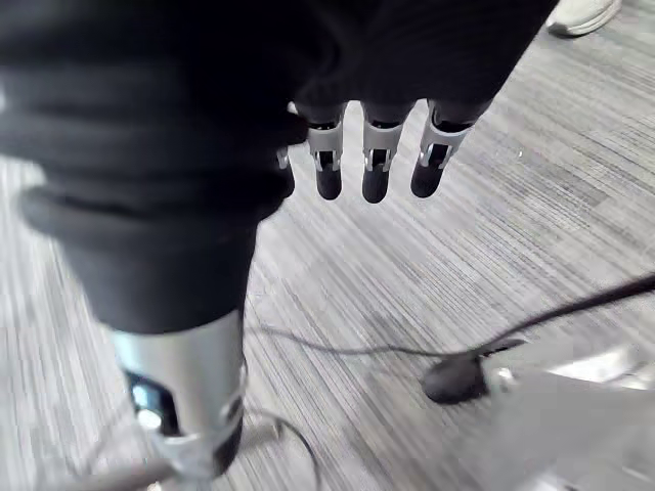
### In this picture, how far from the camera is the spot at pixel (489, 385)?
49.0 centimeters

### I want to know how far the spot at pixel (643, 132) is from the camera.
53.4 centimeters

### Nearer to camera: the spot at pixel (115, 62), or the spot at pixel (519, 38)?
the spot at pixel (115, 62)

### I'd like the distance from the camera to the spot at pixel (417, 412).
51.0 centimeters

### Which one is less deep in the scene, the spot at pixel (416, 16) or the spot at pixel (345, 408)?
the spot at pixel (416, 16)

### Next, the distance between the spot at pixel (115, 62) and the spot at pixel (489, 385).
58.4 centimeters

